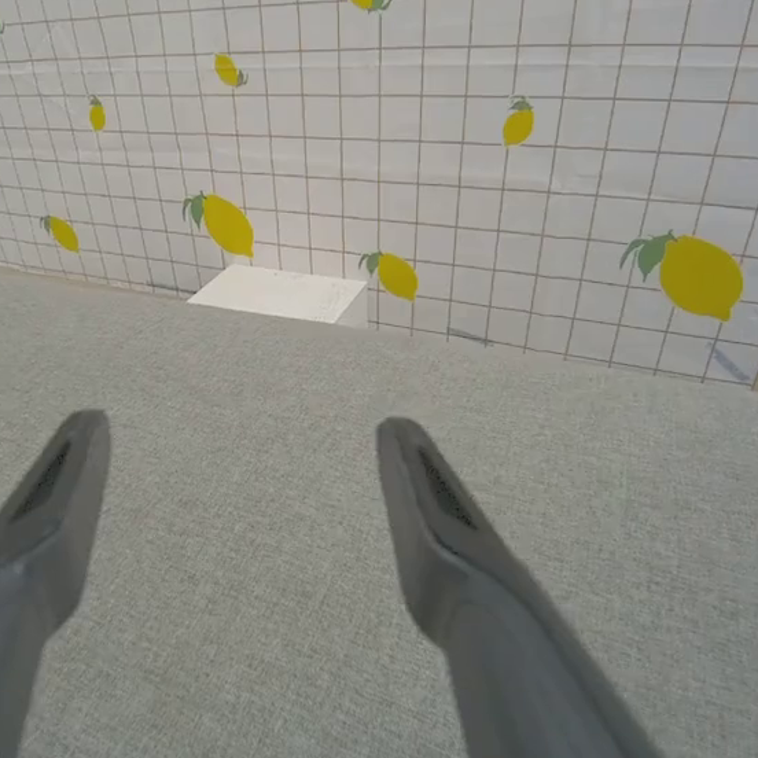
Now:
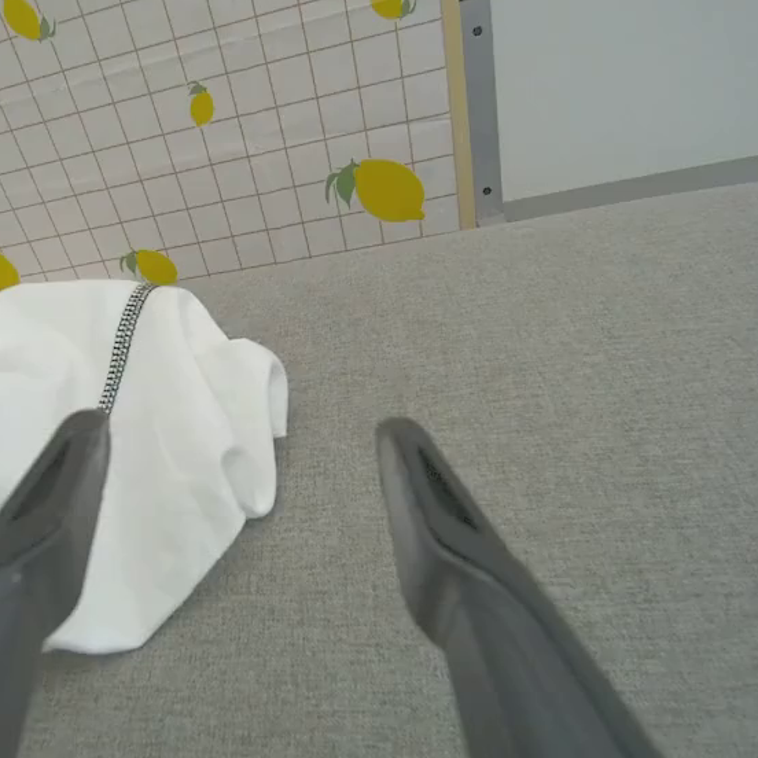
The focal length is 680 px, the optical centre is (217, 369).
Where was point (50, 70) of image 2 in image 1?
[366, 44]
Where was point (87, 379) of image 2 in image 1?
hidden
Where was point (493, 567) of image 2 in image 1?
on the gripper
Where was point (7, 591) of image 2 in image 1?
on the gripper
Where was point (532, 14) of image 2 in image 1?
out of view
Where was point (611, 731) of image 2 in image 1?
on the gripper
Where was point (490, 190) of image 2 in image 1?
out of view
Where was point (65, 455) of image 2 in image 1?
on the gripper
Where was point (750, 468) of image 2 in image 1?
out of view
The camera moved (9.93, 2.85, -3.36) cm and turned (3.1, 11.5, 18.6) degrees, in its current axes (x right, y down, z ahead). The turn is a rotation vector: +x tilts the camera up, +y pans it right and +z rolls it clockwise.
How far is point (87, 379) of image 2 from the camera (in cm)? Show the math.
Match in image 1: hidden, so can't triangulate
Depth ≈ 27.3 cm
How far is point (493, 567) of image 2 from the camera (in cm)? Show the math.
Match in image 1: it moves with the camera, so can't triangulate
Depth ≈ 8.0 cm
